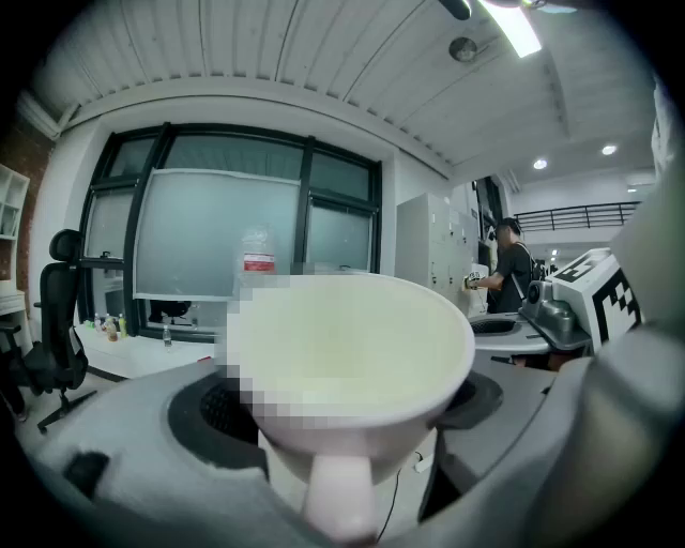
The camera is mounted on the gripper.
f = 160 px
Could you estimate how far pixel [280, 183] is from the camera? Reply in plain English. Around 4.6 feet.
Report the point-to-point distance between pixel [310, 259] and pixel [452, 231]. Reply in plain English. Roughly 4.6 feet in a straight line.
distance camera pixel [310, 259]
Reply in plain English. 5.1 feet or so.
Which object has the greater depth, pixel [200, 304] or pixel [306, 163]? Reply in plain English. Pixel [306, 163] sits farther back.
